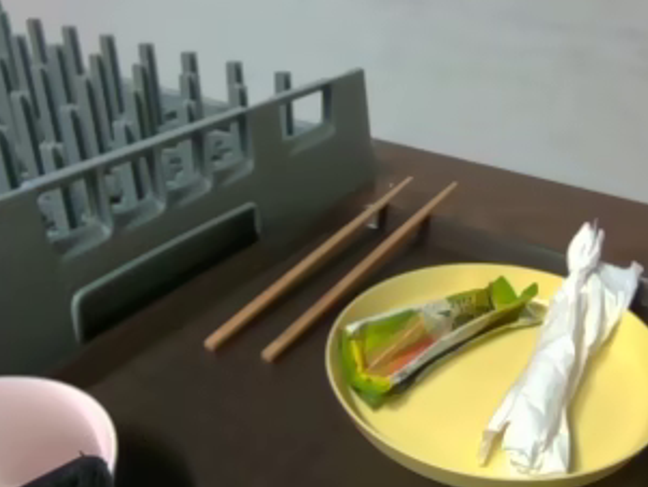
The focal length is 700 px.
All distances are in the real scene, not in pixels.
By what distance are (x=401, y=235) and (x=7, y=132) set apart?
13.33 inches

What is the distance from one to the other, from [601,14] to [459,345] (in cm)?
32.5

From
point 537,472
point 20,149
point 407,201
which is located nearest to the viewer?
point 537,472

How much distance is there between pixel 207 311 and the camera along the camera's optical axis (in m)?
0.443

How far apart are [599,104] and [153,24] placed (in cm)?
52.0

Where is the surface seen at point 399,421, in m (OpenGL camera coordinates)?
(0.038, -0.088, -0.344)

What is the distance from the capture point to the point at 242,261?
49.4 centimetres

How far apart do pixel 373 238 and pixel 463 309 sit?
0.442 feet

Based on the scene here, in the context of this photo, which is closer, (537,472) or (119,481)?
(537,472)

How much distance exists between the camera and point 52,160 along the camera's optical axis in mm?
623

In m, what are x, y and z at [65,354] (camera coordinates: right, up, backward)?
(-0.138, -0.061, -0.411)

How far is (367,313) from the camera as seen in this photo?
1.338 feet

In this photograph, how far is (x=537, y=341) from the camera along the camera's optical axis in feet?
1.282

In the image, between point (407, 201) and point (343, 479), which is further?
point (407, 201)

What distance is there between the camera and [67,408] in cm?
30.8

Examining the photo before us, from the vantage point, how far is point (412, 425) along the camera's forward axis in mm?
341

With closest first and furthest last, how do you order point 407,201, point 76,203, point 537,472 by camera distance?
point 537,472
point 76,203
point 407,201

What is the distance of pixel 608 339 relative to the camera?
14.70 inches

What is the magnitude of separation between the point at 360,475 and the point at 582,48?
0.413 m

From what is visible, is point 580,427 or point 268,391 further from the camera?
point 268,391

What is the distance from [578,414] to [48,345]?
282 mm

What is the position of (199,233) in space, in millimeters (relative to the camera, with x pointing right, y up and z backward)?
(-78, 6, -475)

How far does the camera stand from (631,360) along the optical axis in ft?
1.174
